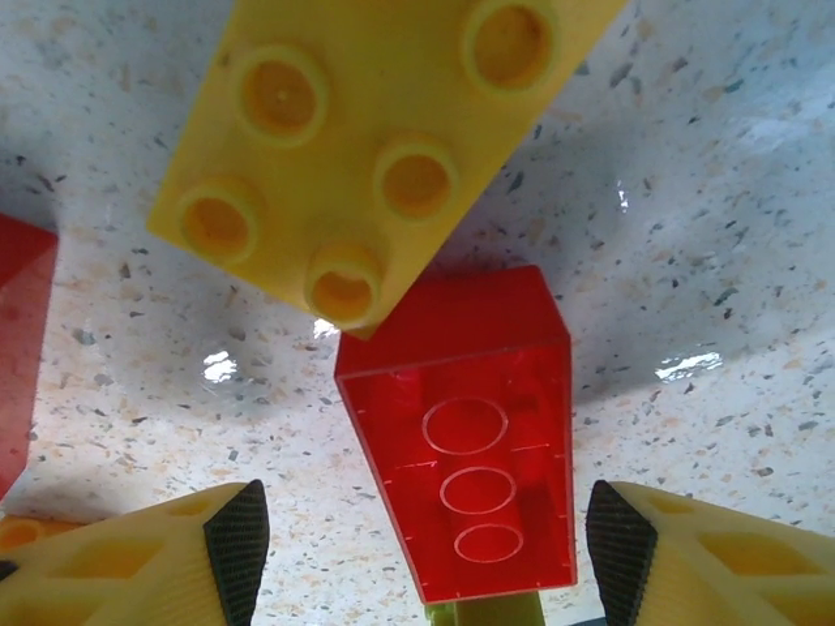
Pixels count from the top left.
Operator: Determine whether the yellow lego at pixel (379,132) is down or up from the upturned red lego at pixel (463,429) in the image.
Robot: Up
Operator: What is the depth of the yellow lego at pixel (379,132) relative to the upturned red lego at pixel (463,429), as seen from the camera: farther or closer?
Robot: Closer
